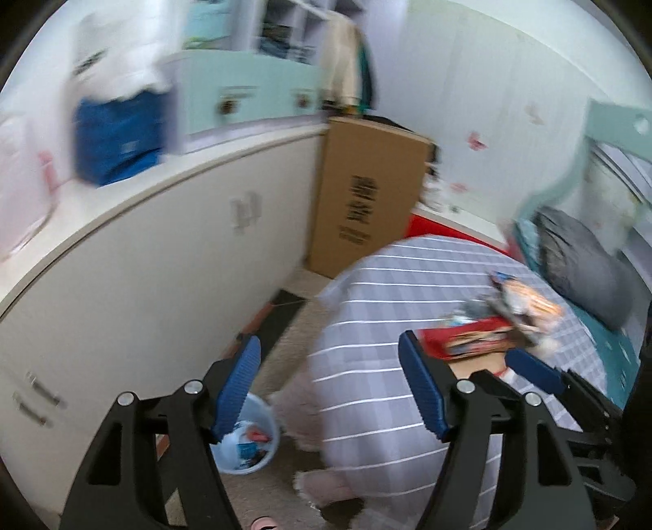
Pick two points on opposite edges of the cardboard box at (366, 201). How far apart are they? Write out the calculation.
True span ≈ 42.4 cm
Edge pixels: (319, 193), (411, 209)
Apparent span = √((411 - 319)² + (209 - 193)²) = 93 px
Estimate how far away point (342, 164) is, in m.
1.009
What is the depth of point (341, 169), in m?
1.025
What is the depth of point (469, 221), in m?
1.398
